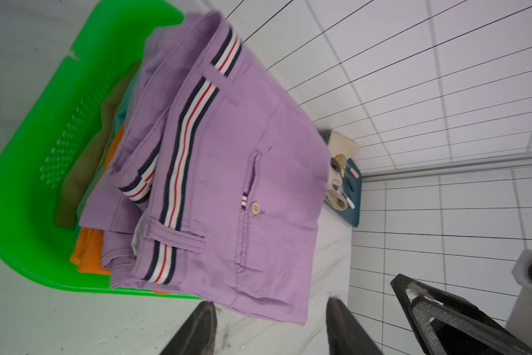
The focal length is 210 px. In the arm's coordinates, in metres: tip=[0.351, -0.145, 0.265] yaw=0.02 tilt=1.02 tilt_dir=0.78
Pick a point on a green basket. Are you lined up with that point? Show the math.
Green basket: pixel (34, 246)
Going straight down, the gripper lands at: (161, 273)
Gap right in the picture ≈ -0.065 m
Gap up in the picture ≈ 0.020 m
Picture right, in the arm's axes = (cos(yaw), sin(yaw)) = (cos(0.02), sin(0.02)) = (1.000, 0.020)
Picture up, in the arm's axes = (-sin(yaw), cos(yaw)) = (-0.020, 1.000)
Move = gap right × picture right + gap up × picture up = -0.065 × (1.000, 0.020) + 0.020 × (-0.020, 1.000) = (-0.065, 0.019) m
Goal = tip + move = (0.351, -0.145) + (-0.065, 0.019) = (0.286, -0.126) m
Length of the move = √((-0.065)² + 0.019²) = 0.068 m
Lined up (within 0.02 m)? 0.068 ≥ 0.02, so no
